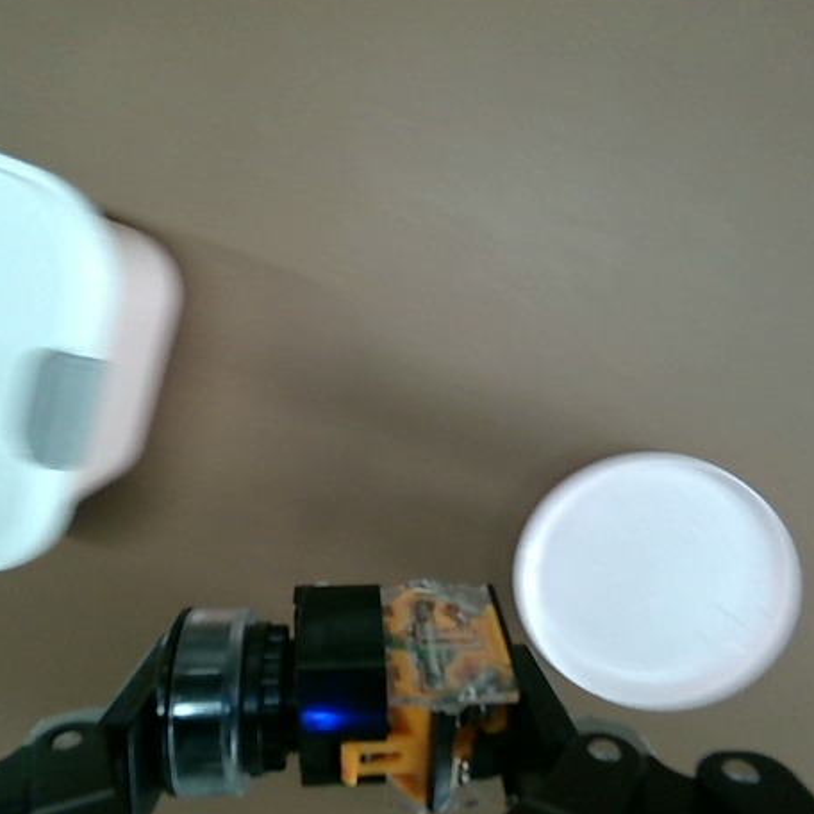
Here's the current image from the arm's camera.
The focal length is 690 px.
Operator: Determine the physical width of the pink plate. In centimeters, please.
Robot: About 19.3cm.
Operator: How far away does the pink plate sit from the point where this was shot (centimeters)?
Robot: About 49.3cm.
